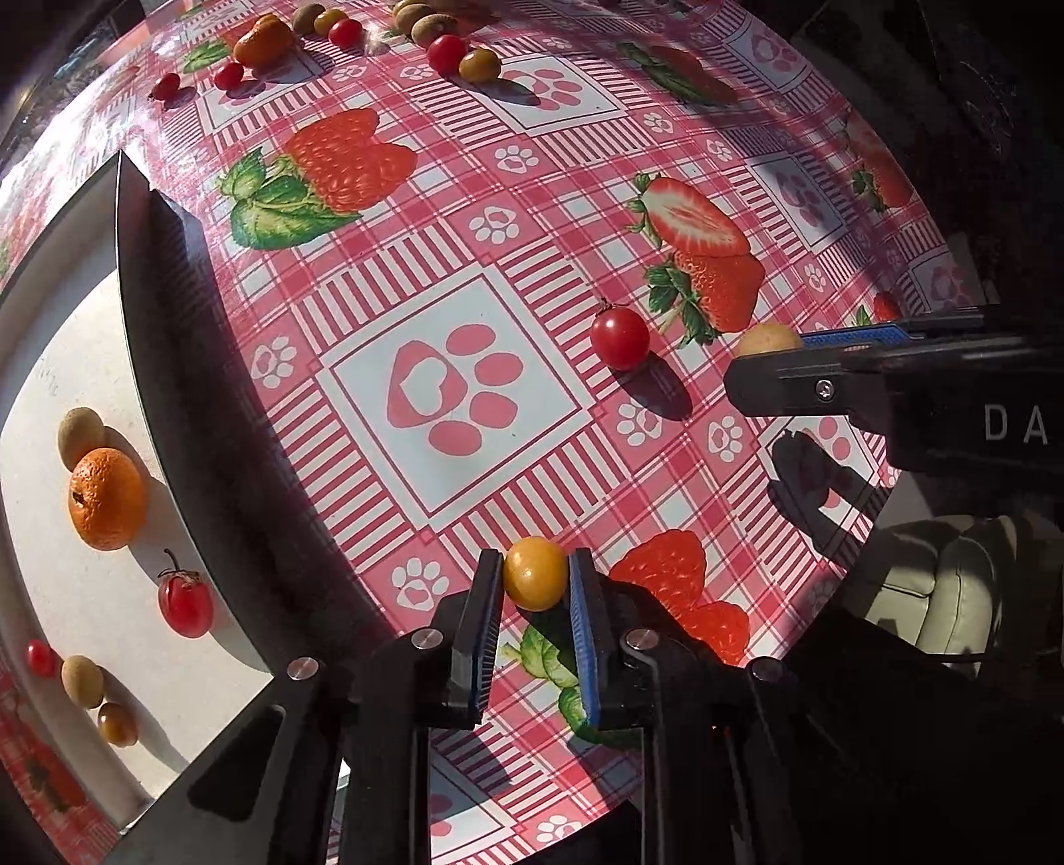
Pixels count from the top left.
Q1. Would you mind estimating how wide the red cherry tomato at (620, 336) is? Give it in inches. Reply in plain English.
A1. Width-wise, the red cherry tomato at (620, 336) comes in at 0.9 in.

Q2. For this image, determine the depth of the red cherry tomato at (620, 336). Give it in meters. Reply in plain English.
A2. The camera is separated from the red cherry tomato at (620, 336) by 0.128 m.

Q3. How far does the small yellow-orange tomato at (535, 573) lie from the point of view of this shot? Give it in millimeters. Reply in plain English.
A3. Measured from the camera, the small yellow-orange tomato at (535, 573) is 109 mm away.

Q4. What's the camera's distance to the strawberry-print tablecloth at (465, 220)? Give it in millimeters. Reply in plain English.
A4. The strawberry-print tablecloth at (465, 220) lies at roughly 139 mm from the camera.

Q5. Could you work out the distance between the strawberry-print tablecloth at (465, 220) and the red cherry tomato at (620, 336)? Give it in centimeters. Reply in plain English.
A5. The strawberry-print tablecloth at (465, 220) and the red cherry tomato at (620, 336) sit about 7.6 cm from each other.

